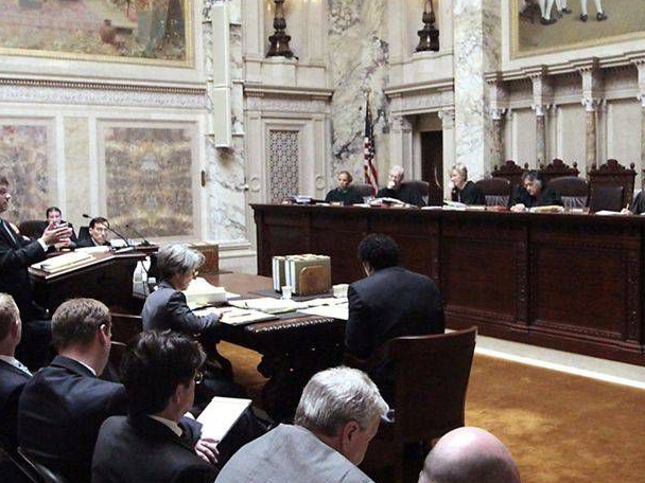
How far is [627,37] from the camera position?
10605 mm

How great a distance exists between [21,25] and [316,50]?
4.81 metres

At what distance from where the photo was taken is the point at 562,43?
11442mm

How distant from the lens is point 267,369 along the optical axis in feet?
17.3

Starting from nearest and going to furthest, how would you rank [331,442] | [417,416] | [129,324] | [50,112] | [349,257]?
[331,442], [417,416], [129,324], [349,257], [50,112]

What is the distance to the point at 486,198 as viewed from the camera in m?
10.3

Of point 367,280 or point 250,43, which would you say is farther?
point 250,43

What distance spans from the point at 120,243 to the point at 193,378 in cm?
924

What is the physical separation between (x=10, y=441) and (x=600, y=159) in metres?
9.56

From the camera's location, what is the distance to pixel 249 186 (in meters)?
13.5

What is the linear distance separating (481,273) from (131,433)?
552cm

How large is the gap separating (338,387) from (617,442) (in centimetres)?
332

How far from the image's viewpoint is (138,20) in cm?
1218

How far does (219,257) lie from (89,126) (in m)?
2.73

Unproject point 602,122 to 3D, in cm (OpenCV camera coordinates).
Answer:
(371, -158, 1119)

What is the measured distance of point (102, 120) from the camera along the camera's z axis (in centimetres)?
1197

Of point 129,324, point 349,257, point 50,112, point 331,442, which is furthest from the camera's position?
point 50,112

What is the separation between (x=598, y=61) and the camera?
429 inches

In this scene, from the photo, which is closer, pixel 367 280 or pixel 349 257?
pixel 367 280

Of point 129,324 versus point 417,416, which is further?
point 129,324

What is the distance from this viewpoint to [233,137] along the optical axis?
12.9 metres

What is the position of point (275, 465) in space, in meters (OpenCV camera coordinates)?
(-0.11, 0.52, 1.93)

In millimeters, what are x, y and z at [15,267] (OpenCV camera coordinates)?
(-1801, 154, 4970)
